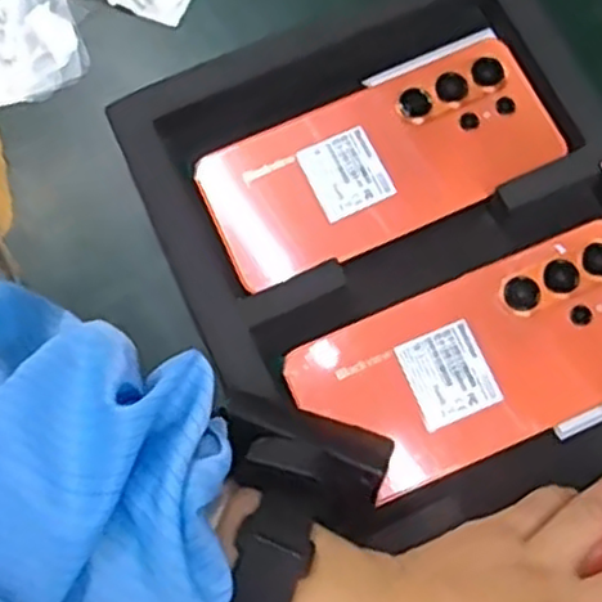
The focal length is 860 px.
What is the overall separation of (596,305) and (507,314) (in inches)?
1.60

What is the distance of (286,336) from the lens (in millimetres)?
393

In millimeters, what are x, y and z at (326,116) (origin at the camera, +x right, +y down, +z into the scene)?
(13, -92, 426)

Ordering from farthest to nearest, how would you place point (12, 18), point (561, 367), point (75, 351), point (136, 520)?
point (12, 18) > point (561, 367) > point (75, 351) > point (136, 520)

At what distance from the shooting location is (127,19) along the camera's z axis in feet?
1.55

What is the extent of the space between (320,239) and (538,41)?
0.500 feet

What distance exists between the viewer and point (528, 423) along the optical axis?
378 millimetres

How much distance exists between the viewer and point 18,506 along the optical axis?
0.27 m

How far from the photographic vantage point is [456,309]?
15.56 inches

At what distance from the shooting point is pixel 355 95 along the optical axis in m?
0.43

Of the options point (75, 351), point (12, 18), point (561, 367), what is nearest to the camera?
point (75, 351)

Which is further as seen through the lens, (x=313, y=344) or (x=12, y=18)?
(x=12, y=18)

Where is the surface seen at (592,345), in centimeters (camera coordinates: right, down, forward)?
(13.2, 2.0, 38.9)

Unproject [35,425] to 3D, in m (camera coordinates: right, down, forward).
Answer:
(-0.087, 0.041, 0.285)

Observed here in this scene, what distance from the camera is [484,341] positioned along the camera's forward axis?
389mm

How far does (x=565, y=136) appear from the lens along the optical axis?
0.41m

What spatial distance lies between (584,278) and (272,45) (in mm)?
188

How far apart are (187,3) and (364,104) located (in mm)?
127

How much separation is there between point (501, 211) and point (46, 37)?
0.26 metres

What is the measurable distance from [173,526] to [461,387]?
0.16 meters

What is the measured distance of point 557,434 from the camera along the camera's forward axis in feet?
1.26

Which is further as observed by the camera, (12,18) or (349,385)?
(12,18)

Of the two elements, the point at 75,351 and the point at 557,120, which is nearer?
the point at 75,351
